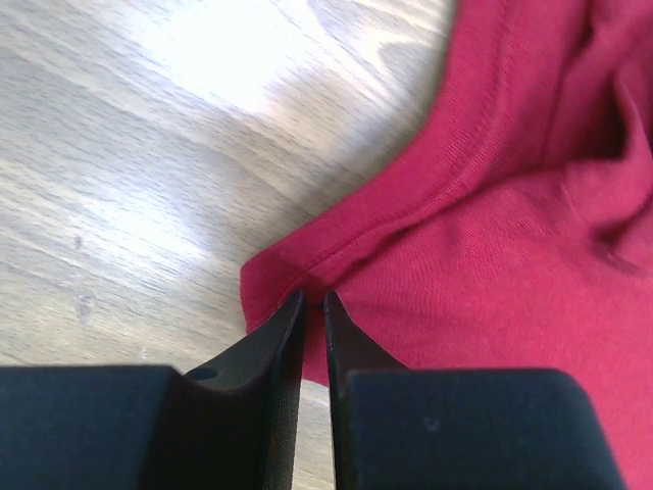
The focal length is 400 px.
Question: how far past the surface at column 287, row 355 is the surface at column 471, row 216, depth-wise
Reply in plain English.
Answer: It's 1.8 inches farther away.

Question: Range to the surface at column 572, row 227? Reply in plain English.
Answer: Depth: 6.0 inches.

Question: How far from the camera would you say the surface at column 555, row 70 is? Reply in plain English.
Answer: It's about 5.5 inches away.

